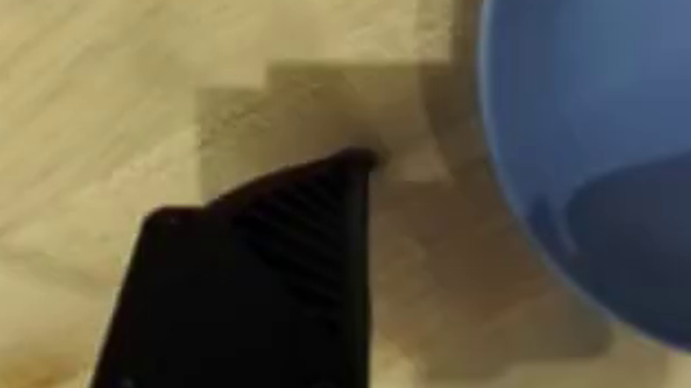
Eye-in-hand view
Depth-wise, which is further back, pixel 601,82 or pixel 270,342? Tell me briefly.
Of pixel 601,82 and pixel 270,342, the more remote from the camera is pixel 601,82.

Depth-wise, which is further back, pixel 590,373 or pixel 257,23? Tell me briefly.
Of pixel 590,373 and pixel 257,23, the more remote from the camera is pixel 590,373.

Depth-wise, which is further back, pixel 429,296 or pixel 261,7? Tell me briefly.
Of pixel 429,296 and pixel 261,7, the more remote from the camera is pixel 429,296.

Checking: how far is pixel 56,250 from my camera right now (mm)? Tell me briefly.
Seen from the camera, pixel 56,250 lies at a depth of 220 mm.

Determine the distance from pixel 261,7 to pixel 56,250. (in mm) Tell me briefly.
distance from pixel 261,7 to pixel 56,250 is roughly 87 mm

